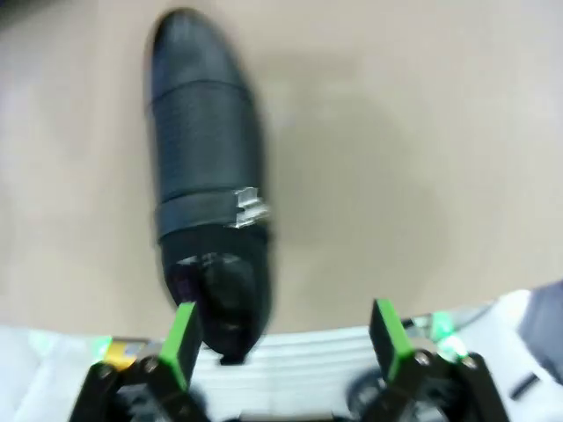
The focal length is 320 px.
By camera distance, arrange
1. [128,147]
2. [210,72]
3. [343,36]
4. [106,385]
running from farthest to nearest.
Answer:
[128,147], [343,36], [210,72], [106,385]

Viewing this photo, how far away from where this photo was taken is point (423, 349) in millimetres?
94

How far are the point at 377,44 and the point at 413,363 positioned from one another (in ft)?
0.785

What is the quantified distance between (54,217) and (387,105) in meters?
0.343

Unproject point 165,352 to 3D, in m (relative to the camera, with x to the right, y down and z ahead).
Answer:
(-0.040, 0.046, 0.098)

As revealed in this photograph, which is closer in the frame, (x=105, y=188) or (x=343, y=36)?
(x=343, y=36)

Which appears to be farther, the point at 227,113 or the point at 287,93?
the point at 287,93

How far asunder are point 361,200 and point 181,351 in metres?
0.220

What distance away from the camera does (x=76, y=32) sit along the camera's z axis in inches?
8.19

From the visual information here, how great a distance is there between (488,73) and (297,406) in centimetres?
67.7

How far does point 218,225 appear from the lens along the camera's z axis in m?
0.192

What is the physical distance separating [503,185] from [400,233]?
13.1 cm

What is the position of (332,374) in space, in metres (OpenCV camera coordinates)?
(0.097, 0.304, 0.565)

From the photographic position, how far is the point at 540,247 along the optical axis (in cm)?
32.0

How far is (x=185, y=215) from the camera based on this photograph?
19.2 centimetres

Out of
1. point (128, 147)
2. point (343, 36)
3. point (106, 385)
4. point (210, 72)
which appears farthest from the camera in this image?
point (128, 147)

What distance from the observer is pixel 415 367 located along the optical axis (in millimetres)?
85

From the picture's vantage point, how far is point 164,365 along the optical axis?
0.296ft

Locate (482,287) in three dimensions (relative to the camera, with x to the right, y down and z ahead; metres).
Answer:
(0.249, 0.088, 0.337)

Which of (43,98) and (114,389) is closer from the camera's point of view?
(114,389)

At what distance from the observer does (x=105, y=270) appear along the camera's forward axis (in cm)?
30.4

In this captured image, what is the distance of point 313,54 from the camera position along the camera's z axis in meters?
0.233

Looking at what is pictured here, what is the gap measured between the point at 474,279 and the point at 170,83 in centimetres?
37.3
